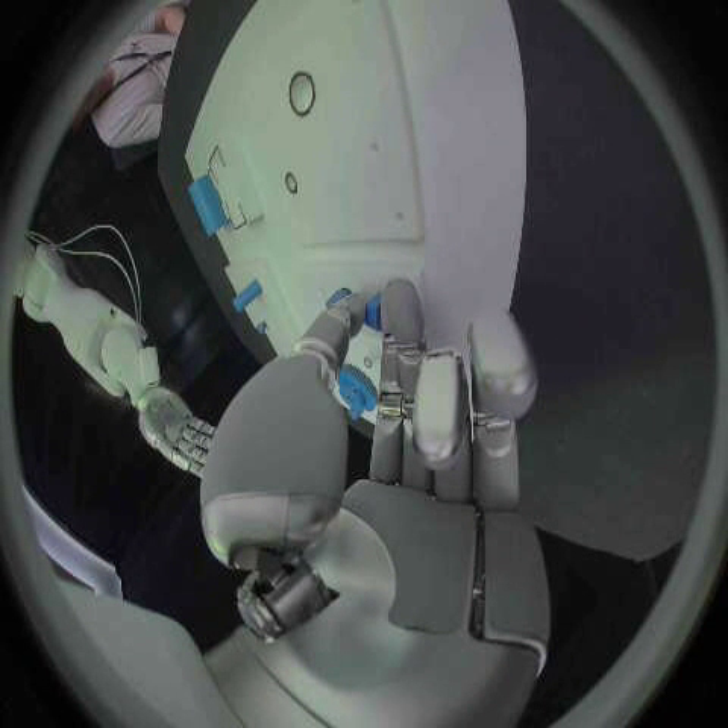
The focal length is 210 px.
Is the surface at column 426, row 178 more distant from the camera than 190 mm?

no

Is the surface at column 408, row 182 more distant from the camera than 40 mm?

yes

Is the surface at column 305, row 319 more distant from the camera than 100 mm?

yes

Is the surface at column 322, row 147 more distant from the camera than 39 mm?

yes

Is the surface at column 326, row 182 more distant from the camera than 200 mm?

no

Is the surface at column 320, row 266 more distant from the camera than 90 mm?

yes

